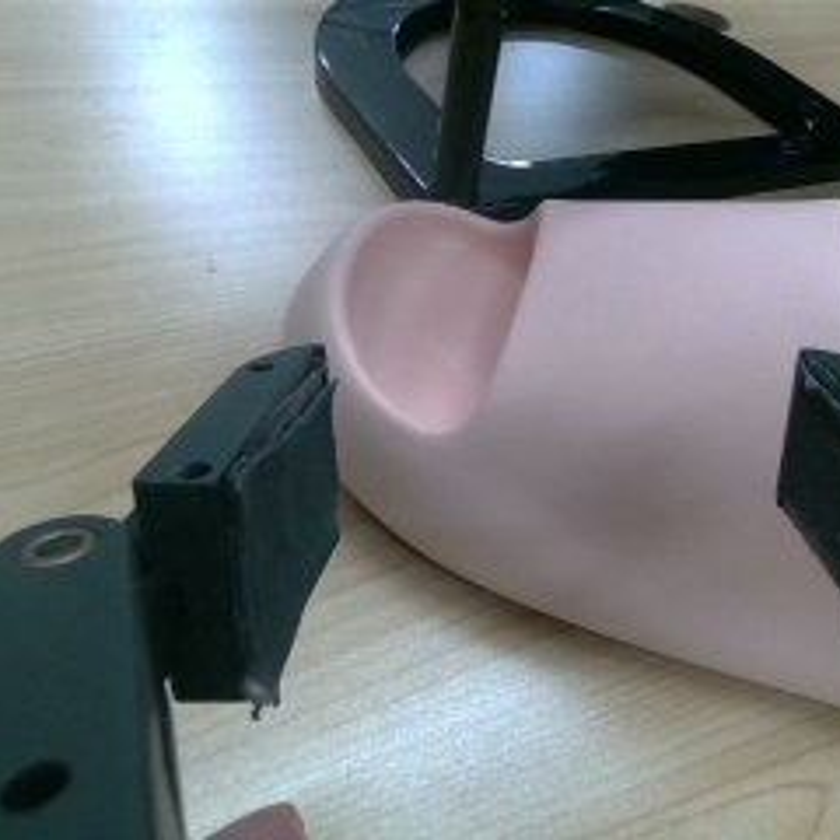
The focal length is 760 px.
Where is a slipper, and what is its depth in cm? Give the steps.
Position in the image: (565, 344)
Opposite edges: (616, 636), (743, 203)
Apparent span = sqrt((743 - 616)^2 + (636 - 203)^2) = 451 px
Real span: about 10.3 cm
Distance = focal length * real span / apparent span = 760 * 10.3 / 451 = 17.4 cm
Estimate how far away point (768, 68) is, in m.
0.431
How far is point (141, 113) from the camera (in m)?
0.298
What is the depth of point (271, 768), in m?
0.146
